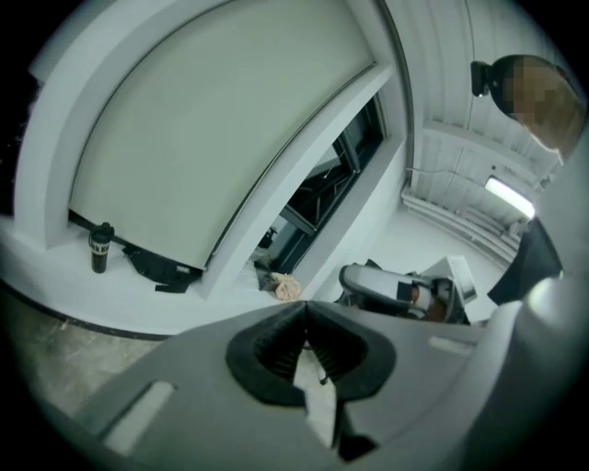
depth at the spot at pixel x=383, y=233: 226 cm
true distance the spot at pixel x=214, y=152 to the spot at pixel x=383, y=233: 259 cm
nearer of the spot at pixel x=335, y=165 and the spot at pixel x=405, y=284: The spot at pixel x=405, y=284
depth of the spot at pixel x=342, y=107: 54 cm
